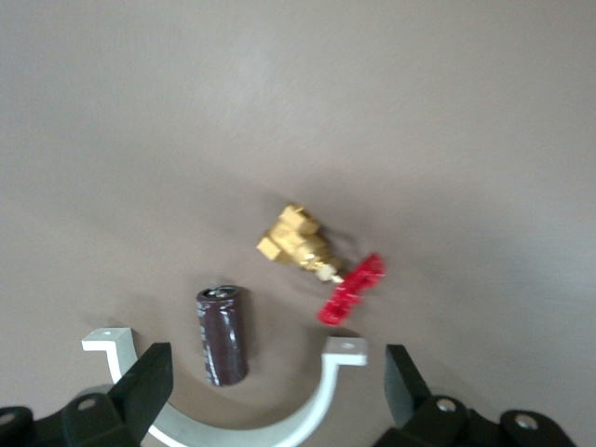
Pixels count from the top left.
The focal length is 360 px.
1. Which is the far one, the white arc bracket at [312, 405] or the spot at pixel [537, 55]?
white arc bracket at [312, 405]
2. what is distance of the dark brown capacitor at [222, 333] to the camera
Give it in millimeters. Digits only.
235
3. Can you estimate how far the dark brown capacitor at [222, 333] is from the white arc bracket at [312, 405] (millimeters)? Digits only.
78
4. What is the true 3D distance from the spot at pixel [94, 180] to the spot at pixel [317, 57] (millimeters)? Digits only.
176
5. Along the viewing direction, how far away is the spot at pixel [317, 57] (millimeters)? Digits only.
221
6. Work out how far the spot at pixel [143, 117] is from the camera's viewpoint. Give it in millimeters. Digits only.
243
7. Tell me the distance from the camera to the spot at pixel [144, 25]. Give it in millimeters. Digits only.
232
8. How far is the spot at pixel [510, 338] located from the spot at pixel [537, 55] (millimeters)? Digits only.
174
